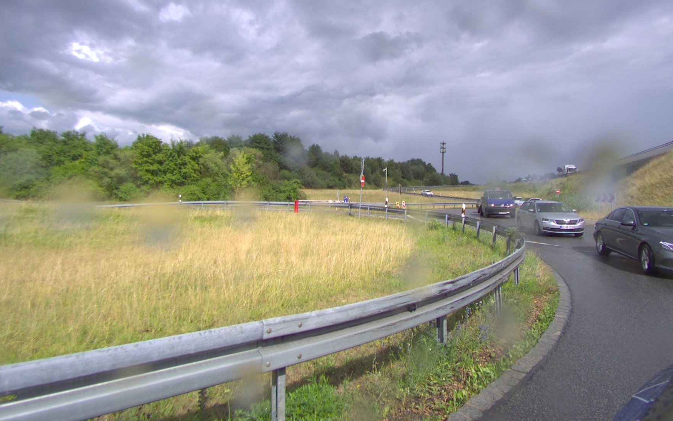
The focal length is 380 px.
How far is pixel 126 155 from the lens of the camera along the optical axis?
51444mm

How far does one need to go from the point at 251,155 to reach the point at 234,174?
4.52m

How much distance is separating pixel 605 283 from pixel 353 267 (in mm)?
5127

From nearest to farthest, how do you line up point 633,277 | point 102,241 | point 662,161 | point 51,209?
point 633,277
point 102,241
point 51,209
point 662,161

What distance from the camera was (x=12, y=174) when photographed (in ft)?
161

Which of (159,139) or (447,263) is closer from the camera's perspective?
(447,263)

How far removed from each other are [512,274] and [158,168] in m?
50.5

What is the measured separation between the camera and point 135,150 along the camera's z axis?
50229mm

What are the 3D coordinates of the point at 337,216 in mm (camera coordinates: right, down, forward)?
(77, 399, 25698)

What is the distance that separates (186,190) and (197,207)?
12661 mm

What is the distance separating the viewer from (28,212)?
25.4m

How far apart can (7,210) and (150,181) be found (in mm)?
22999

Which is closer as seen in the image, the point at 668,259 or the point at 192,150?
the point at 668,259

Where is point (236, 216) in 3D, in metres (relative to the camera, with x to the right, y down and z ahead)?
(-7.05, 0.38, 27.07)

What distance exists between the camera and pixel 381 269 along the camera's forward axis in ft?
28.7

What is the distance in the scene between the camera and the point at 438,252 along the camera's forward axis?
38.7ft

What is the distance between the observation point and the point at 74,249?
48.9 feet

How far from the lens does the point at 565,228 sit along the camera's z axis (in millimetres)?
15490

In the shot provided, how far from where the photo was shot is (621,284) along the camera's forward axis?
24.2ft

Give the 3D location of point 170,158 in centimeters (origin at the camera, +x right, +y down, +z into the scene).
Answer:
(-2191, -661, 5038)

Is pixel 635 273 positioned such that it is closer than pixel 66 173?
Yes

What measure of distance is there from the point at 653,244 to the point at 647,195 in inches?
779

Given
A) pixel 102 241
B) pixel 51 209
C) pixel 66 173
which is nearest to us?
pixel 102 241
